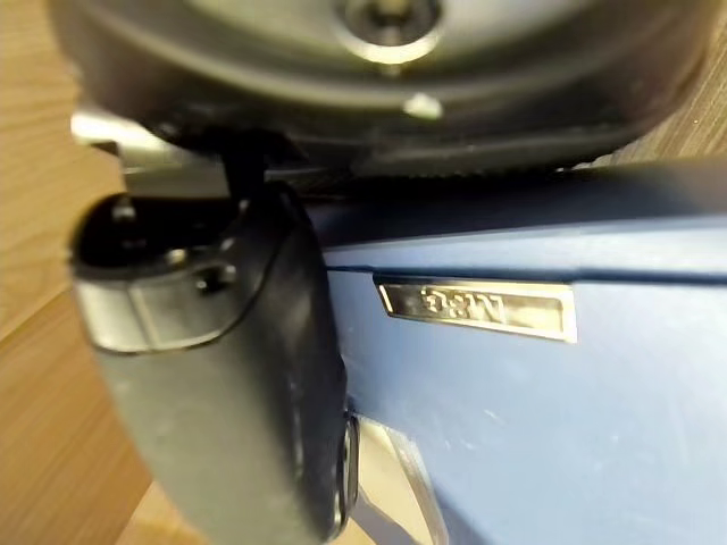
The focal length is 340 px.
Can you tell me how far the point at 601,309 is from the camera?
0.185 ft

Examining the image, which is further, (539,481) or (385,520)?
(385,520)

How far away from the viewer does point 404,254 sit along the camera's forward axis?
0.070m

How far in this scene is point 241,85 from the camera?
0.156 feet

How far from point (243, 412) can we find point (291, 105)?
49 mm

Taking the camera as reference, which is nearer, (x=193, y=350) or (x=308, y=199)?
(x=193, y=350)

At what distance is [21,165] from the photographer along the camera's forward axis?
0.996ft

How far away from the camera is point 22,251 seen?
0.312 meters

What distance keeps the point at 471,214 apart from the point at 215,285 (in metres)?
0.046

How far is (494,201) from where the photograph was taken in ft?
0.213

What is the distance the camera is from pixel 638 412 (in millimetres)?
63

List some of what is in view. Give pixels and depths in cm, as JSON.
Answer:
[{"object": "blue cover", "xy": [546, 432], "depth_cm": 7.7}]

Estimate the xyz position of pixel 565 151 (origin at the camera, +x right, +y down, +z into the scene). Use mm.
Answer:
(34, -23, 61)

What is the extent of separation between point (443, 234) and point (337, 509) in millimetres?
68

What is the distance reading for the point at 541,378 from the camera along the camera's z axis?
0.230ft

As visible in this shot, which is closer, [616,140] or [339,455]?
[616,140]

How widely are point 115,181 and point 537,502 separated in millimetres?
486

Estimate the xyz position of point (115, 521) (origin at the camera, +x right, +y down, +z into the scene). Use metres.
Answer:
(-0.340, 0.322, 0.447)
